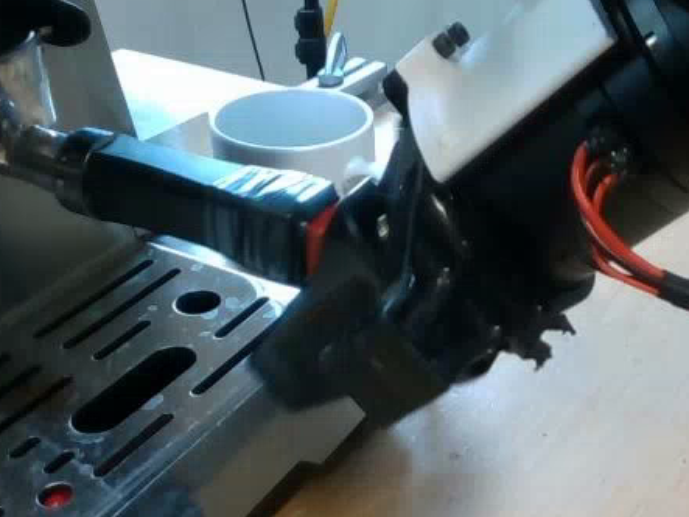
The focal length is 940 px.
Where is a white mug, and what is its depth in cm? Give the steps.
Pixel: (294, 130)
Edges: (217, 110), (374, 145)
Size in pixels = √((374 − 217)² + (145 − 110)²) = 161 px
Actual size ≈ 8.5 cm
Distance from the camera = focal length × actual size / size in pixels = 940 × 8.5 / 161 = 49.6 cm
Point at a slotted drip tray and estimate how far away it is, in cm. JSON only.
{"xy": [92, 394], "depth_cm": 35.1}
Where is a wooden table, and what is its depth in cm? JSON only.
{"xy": [652, 449], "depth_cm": 41.6}
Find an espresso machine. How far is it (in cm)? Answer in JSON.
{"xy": [16, 256], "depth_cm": 38.9}
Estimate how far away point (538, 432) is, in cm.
42.4
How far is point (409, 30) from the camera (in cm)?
131.5
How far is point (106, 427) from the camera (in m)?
0.347
